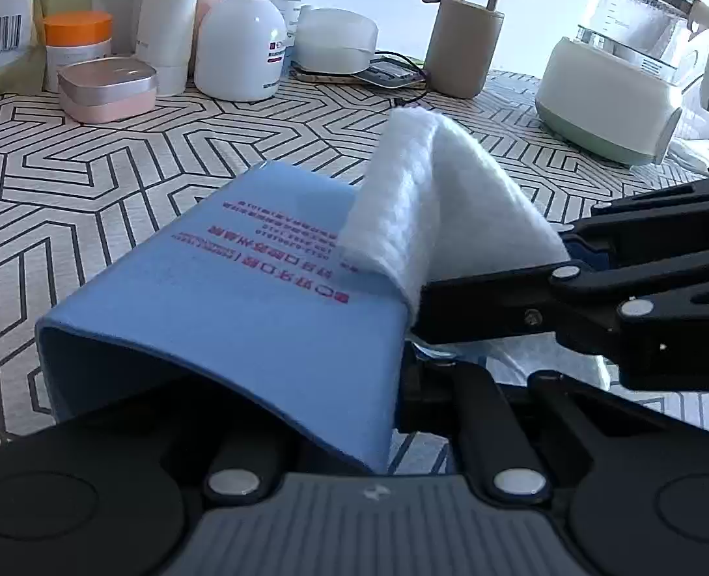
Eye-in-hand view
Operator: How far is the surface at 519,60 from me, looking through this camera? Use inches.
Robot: Its depth is about 28.9 inches.
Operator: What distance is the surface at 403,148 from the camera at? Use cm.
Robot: Close to 11.9 centimeters.
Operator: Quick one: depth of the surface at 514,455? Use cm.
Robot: Close to 6.7 centimeters.
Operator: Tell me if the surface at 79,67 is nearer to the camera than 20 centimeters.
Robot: nope
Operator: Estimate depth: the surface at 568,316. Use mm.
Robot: 110 millimeters.
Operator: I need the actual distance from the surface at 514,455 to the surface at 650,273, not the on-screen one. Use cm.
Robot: 6.1 centimeters
